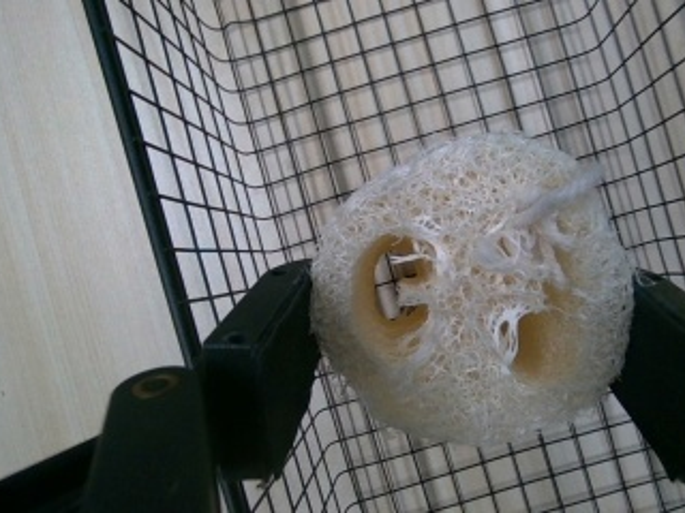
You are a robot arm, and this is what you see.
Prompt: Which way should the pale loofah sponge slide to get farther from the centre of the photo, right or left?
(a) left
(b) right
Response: b

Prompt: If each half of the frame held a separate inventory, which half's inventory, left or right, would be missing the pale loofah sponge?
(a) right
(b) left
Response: b

